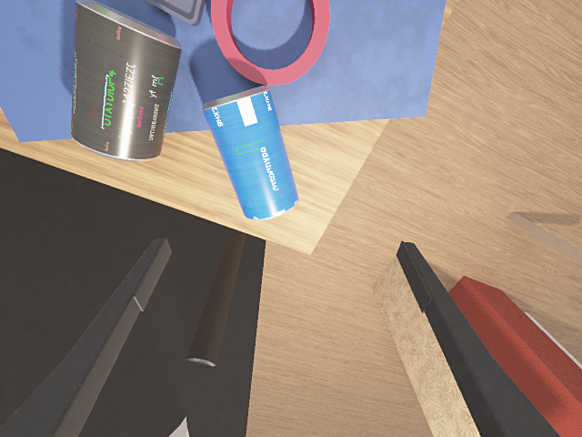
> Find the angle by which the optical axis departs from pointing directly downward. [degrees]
29
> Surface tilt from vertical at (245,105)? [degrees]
70
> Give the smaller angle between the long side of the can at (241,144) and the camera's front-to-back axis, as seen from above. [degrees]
12
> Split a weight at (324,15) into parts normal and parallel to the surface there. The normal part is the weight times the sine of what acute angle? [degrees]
90
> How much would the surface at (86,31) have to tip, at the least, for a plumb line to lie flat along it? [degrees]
67
